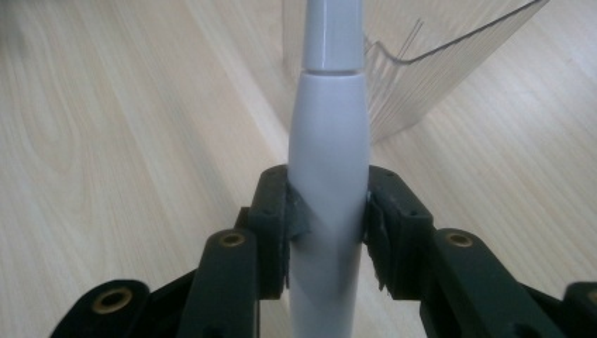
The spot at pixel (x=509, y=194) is 0.000 meters above the work surface.
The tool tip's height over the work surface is 0.097 meters.
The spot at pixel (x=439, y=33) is 0.055 meters above the work surface.
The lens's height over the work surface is 0.204 meters.
